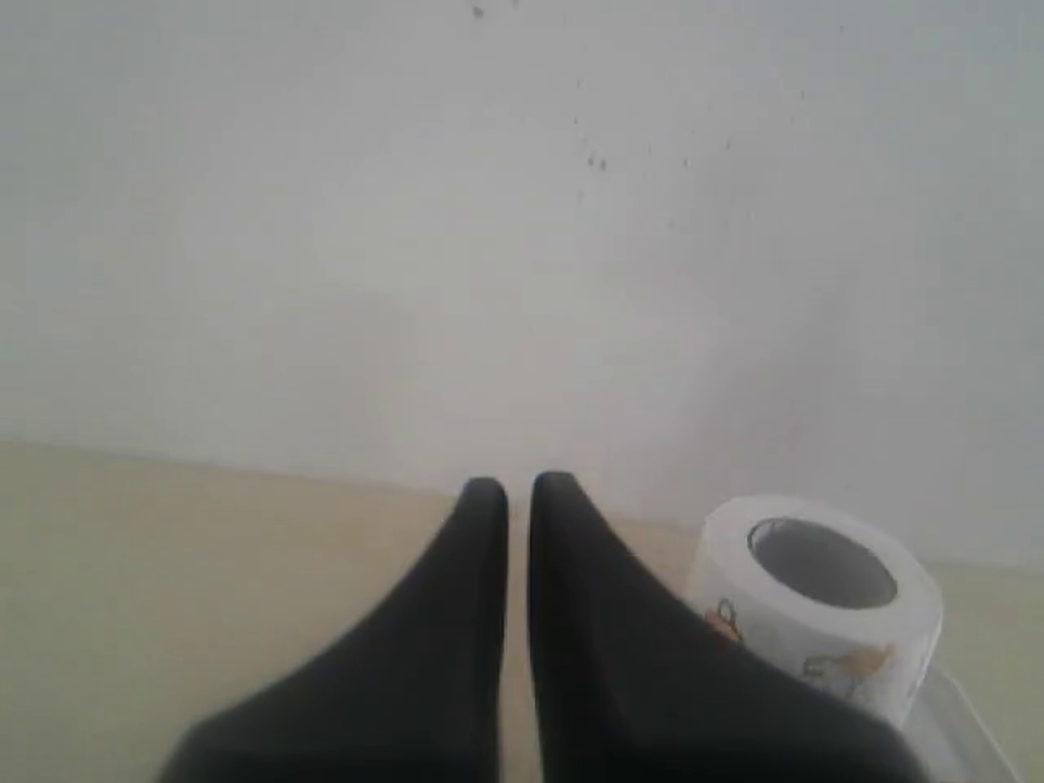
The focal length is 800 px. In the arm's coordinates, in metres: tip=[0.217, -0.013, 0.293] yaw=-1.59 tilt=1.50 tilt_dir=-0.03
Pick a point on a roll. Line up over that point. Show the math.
Roll: pixel (774, 602)
Where the gripper would land: below the picture
Gap right in the picture ≈ 0.093 m
Gap up in the picture ≈ 0.099 m
Picture right, in the arm's axes = (cos(yaw), sin(yaw)) = (cos(-1.59), sin(-1.59)) = (-0.019, -1.000)
Picture up, in the arm's axes = (-sin(yaw), cos(yaw)) = (1.000, -0.019)
Move = gap right × picture right + gap up × picture up = 0.093 × (-0.019, -1.000) + 0.099 × (1.000, -0.019) = (0.097, -0.095) m
Target = tip + move = (0.217, -0.013) + (0.097, -0.095) = (0.314, -0.108) m
Length of the move = √(0.097² + (-0.095)²) = 0.136 m
Lined up to begin with (within 0.02 m)? 0.136 ≥ 0.02, so no
